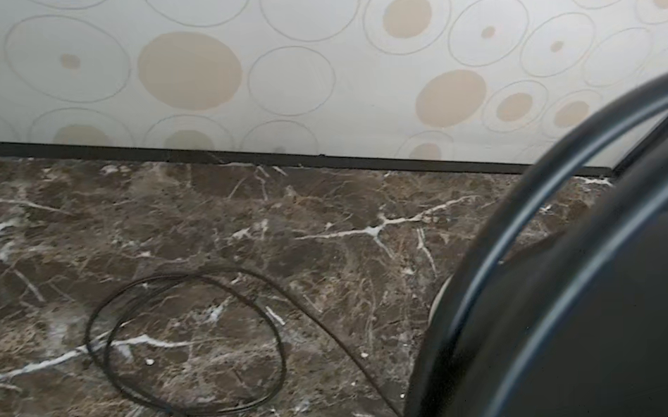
Q: distance camera the spot at pixel <369, 381>
A. 28.5 centimeters B. 51.6 centimeters
A: B. 51.6 centimeters
Q: what is distance between the spot at pixel <380, 18> and the spot at pixel <214, 185>
A. 46.4 centimeters B. 26.8 centimeters
A: B. 26.8 centimeters
Q: Depth reading at the spot at pixel <380, 18>?
A. 12.8 centimeters B. 52.0 centimeters C. 25.8 centimeters
A: B. 52.0 centimeters
Q: The spot at pixel <161, 325> — depth?
A. 24.0 centimeters B. 50.4 centimeters
A: B. 50.4 centimeters
Q: distance from camera to the spot at pixel <214, 185>?
A. 36.8 centimeters B. 59.7 centimeters C. 97.0 centimeters D. 22.7 centimeters
A: B. 59.7 centimeters
Q: The spot at pixel <71, 70> is less than 100 centimeters from camera, true?
A. No B. Yes
A: B. Yes
Q: Taking depth into account, what's the distance between the spot at pixel <399, 201> and the spot at pixel <161, 325>?
A. 48.8 centimeters B. 31.4 centimeters C. 75.9 centimeters
A: B. 31.4 centimeters
Q: Does the camera see the spot at pixel <399, 201> at a greater distance than the spot at pixel <134, 380>?
A. No B. Yes
A: B. Yes
